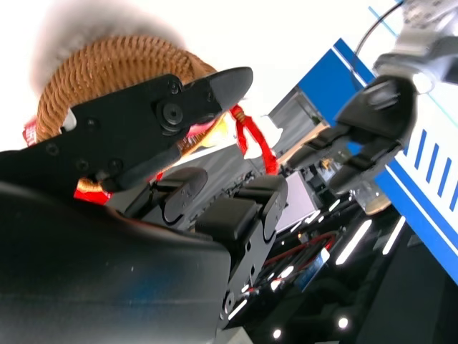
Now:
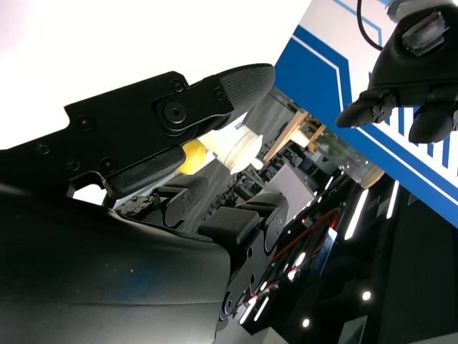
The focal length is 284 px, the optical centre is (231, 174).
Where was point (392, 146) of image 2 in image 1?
[403, 178]
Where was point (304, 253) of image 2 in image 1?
[292, 267]
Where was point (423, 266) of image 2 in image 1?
[406, 308]
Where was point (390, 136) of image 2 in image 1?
[403, 167]
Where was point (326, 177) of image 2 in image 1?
[333, 199]
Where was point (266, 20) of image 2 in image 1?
[311, 22]
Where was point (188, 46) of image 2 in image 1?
[236, 25]
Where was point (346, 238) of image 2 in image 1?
[337, 262]
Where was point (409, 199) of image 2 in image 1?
[410, 240]
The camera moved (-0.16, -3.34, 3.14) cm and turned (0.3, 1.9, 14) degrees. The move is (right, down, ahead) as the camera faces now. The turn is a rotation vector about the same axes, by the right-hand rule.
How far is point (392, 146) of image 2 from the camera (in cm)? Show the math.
In image 1: (403, 178)
Lens distortion: small
Without the rotation = (403, 178) rotated by (-0.3, -1.9, -14) degrees = (387, 140)
Disparity in y = 140 - 146 = -6 px, too small to triangulate
Depth: about 113.8 cm
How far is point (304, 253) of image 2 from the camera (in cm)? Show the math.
In image 1: (292, 267)
Lens distortion: small
Without the rotation = (292, 267) rotated by (-0.3, -1.9, -14) degrees = (303, 252)
Disparity in x = 303 - 304 = -1 px, too small to triangulate
Depth: about 520.9 cm
